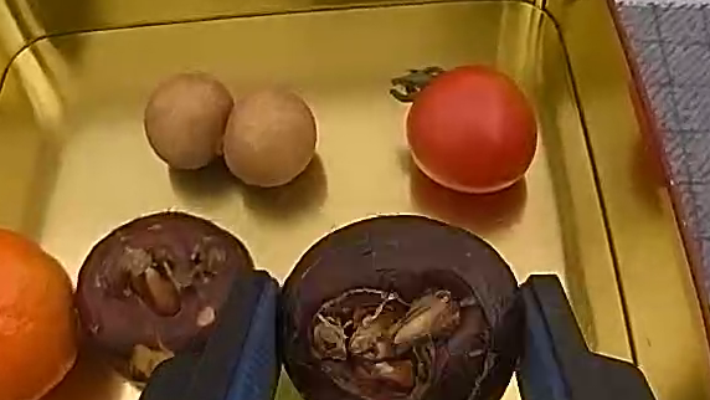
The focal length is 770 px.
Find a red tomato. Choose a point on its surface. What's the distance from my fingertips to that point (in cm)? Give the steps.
Where the fingertips would meet: at (393, 294), depth ≈ 13.1 cm
Red tomato: at (469, 124), depth ≈ 18.0 cm
Ahead = object depth − fingertip depth = 18.0 − 13.1 = 4.9 cm
Right of the fingertips ≈ 1.8 cm
Down from the fingertips ≈ -2.8 cm
Total distance = √(ahead² + right² + down²) = √(4.9² + 1.8² + (-2.8)²) = 5.9 cm
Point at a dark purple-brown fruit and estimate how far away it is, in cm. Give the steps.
Position in the image: (401, 338)
Opposite edges: (283, 331), (520, 331)
Apparent size = 520 − 283 = 237 px
True size ≈ 3.5 cm
Depth = focal length × true size ÷ apparent size = 770 × 3.5 ÷ 237 = 11.4 cm
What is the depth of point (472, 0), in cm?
22.7
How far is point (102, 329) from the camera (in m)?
0.154
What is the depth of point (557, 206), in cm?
19.3
